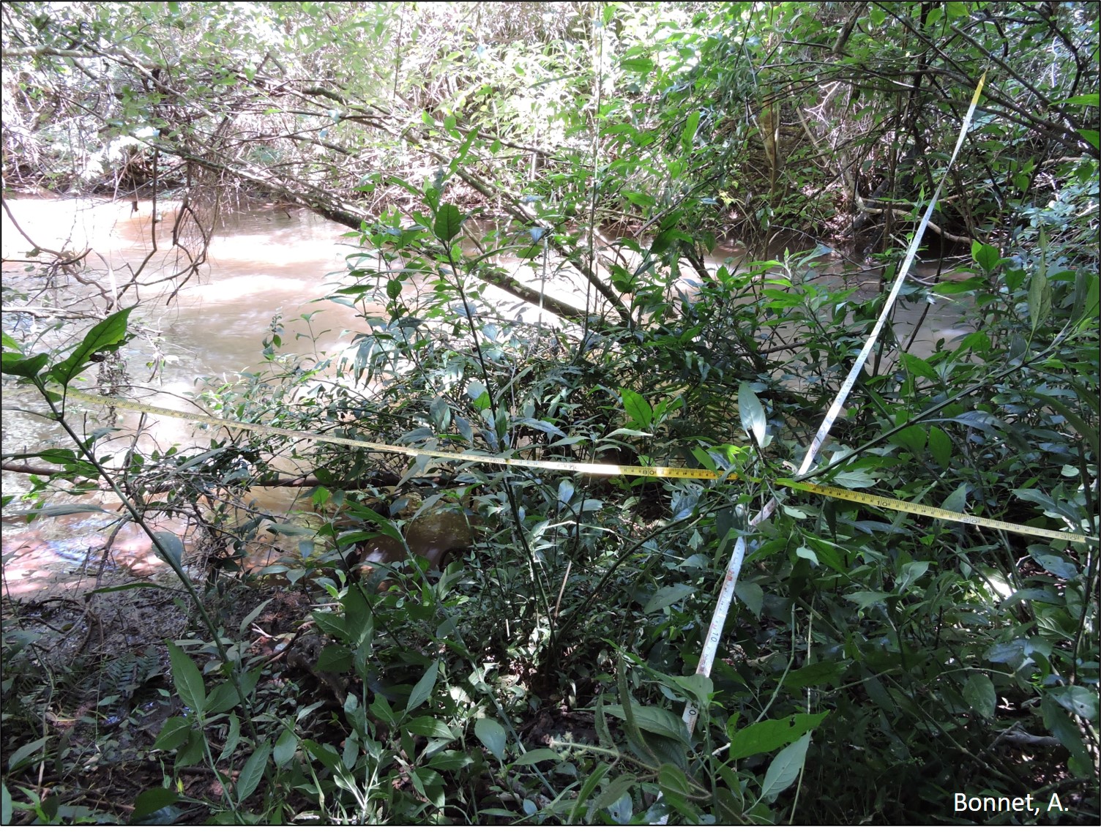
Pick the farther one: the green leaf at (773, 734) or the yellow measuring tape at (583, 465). I'd go with the yellow measuring tape.
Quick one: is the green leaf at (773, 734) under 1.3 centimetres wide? No
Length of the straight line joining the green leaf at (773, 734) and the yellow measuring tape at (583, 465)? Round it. 42 centimetres
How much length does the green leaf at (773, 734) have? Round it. That's around 10 centimetres.
